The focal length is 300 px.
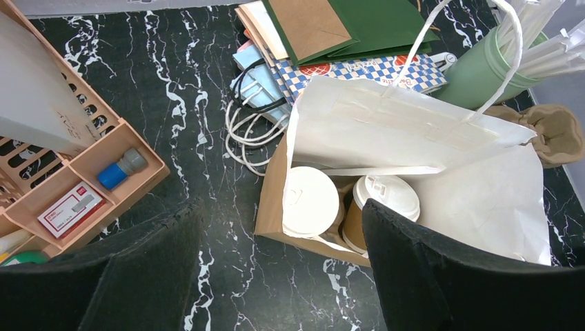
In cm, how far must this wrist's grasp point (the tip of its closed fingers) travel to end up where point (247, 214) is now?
32.3

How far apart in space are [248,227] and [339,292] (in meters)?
0.17

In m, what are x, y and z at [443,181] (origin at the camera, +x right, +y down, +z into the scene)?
(0.193, 0.016, 0.366)

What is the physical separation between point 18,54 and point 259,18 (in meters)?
0.34

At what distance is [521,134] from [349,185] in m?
0.23

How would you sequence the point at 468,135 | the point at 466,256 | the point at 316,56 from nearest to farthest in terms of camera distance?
1. the point at 466,256
2. the point at 468,135
3. the point at 316,56

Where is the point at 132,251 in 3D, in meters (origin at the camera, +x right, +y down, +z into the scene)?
(-0.043, 0.023, 0.081)

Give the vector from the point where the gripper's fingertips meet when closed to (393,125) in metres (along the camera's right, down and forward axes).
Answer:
(0.106, -0.060, 0.141)

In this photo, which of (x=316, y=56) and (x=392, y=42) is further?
(x=392, y=42)

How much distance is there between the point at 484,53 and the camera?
455mm

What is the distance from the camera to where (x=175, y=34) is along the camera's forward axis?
518 mm

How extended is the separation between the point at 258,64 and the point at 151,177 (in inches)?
9.45

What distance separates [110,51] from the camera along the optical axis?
48.9 centimetres

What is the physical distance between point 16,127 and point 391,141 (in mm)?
371

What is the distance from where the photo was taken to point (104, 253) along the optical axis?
79mm

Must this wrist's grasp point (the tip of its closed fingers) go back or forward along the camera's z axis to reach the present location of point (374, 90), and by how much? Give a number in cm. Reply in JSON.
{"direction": "forward", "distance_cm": 10.3}

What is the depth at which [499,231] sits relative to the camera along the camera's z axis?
0.28 metres

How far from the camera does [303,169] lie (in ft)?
1.22

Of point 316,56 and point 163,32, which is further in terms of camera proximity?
point 163,32

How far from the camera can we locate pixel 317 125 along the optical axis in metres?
0.30

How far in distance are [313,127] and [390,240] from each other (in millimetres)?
210

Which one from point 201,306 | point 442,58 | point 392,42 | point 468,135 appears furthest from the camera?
point 442,58

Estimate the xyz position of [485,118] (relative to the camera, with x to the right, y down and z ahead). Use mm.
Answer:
(172, -43, 255)

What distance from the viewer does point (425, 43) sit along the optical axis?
521mm

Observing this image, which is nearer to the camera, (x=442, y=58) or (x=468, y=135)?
(x=468, y=135)

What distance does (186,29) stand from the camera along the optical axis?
52.5 centimetres

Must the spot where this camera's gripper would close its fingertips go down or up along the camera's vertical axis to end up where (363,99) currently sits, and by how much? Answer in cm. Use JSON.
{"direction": "up", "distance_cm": 7.9}
